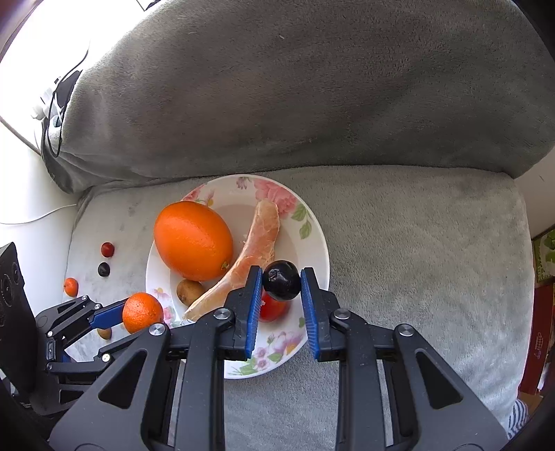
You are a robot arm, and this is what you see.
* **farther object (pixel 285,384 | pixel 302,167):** pixel 302,167
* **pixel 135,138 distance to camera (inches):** 6.6
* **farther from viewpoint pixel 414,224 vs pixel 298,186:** pixel 298,186
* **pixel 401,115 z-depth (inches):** 5.0
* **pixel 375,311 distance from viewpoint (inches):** 5.7
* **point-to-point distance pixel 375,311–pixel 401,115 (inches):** 6.0
